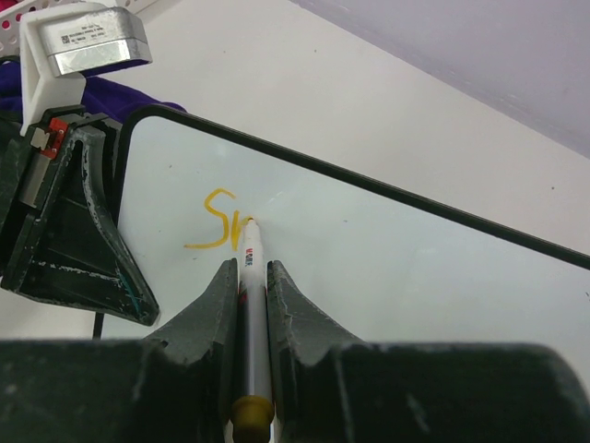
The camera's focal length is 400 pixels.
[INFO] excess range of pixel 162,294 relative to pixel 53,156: 2.0 inches
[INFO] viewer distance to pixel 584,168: 20.9 inches
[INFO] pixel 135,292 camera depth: 8.9 inches
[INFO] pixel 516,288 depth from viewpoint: 8.7 inches
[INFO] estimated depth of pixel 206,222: 8.5 inches
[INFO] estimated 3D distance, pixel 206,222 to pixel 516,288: 6.7 inches
